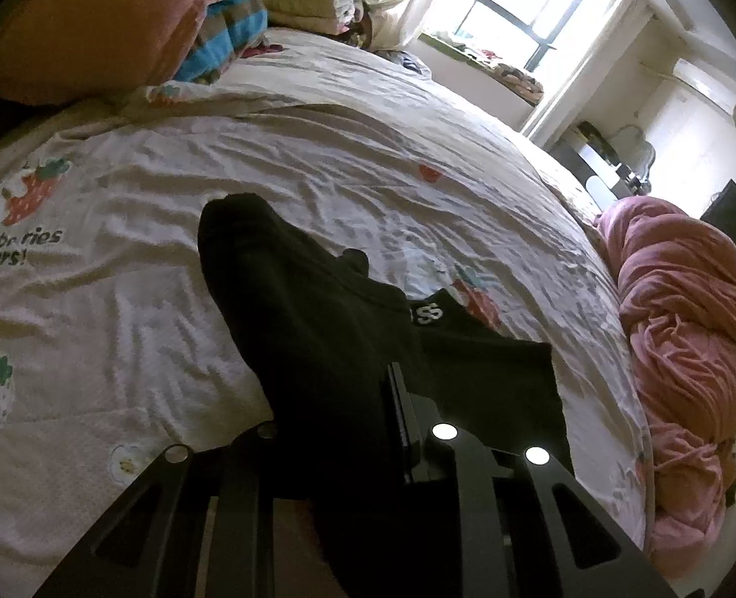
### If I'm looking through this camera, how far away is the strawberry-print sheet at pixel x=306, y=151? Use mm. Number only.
390

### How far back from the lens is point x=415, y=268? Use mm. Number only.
366

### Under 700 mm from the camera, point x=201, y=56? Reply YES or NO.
YES

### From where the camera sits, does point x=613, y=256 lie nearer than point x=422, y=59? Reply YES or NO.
YES

